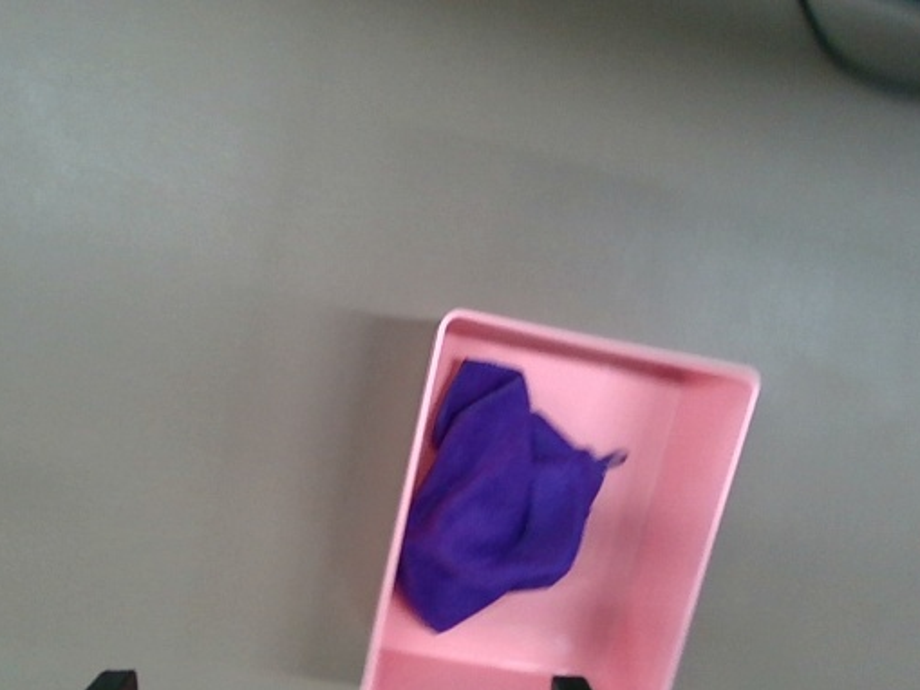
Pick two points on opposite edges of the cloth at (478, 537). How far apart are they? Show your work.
True size: about 21.2 cm
Endpoints: (432, 630), (541, 414)
Size in pixels = sqrt((541 - 432)^2 + (630 - 414)^2) = 242 px
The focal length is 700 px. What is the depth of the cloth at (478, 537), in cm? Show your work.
Distance = focal length * true size / size in pixels = 700 * 21.2 / 242 = 61.3 cm
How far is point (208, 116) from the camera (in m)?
0.548
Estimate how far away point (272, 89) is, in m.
0.547
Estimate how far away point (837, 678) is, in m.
0.675
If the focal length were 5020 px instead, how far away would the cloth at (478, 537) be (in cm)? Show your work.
Distance = focal length * true size / size in pixels = 5020 * 21.2 / 242 = 439.8 cm
